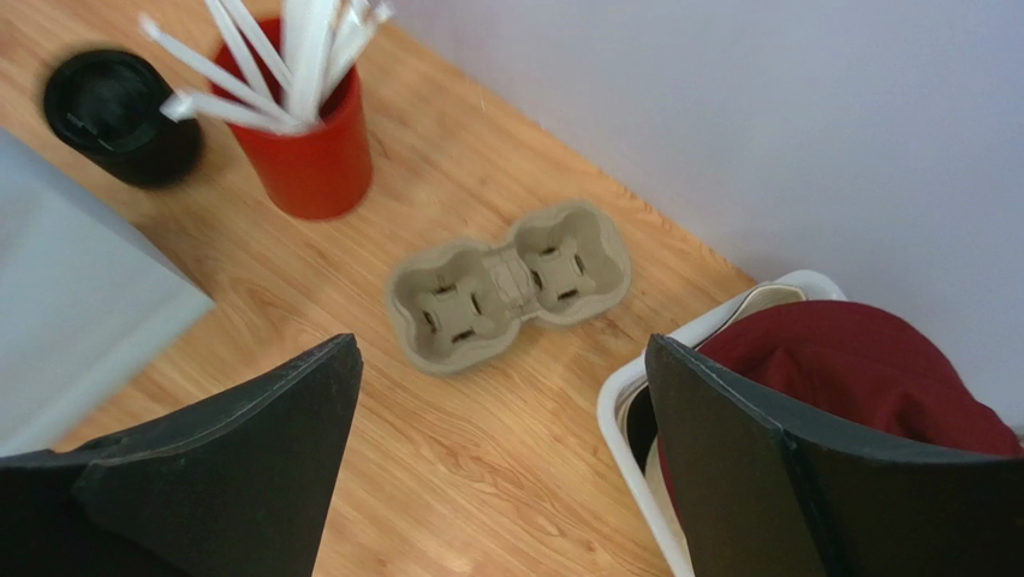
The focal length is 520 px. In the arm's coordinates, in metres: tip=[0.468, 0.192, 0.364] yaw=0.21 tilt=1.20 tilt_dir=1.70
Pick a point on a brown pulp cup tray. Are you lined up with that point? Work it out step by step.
Brown pulp cup tray: at (474, 287)
Going straight down, the gripper lands at: (431, 420)
Gap right in the picture ≈ 0.032 m
Gap up in the picture ≈ 0.116 m
Picture right, in the arm's axes = (cos(yaw), sin(yaw)) = (cos(0.21), sin(0.21)) = (0.978, 0.208)
Picture up, in the arm's axes = (-sin(yaw), cos(yaw)) = (-0.208, 0.978)
Move = gap right × picture right + gap up × picture up = 0.032 × (0.978, 0.208) + 0.116 × (-0.208, 0.978) = (0.007, 0.120) m
New position = tip + move = (0.468, 0.192) + (0.007, 0.120) = (0.475, 0.312) m
Length of the move = √(0.007² + 0.120²) = 0.120 m
Lined up (within 0.02 m)? 0.120 ≥ 0.02, so no
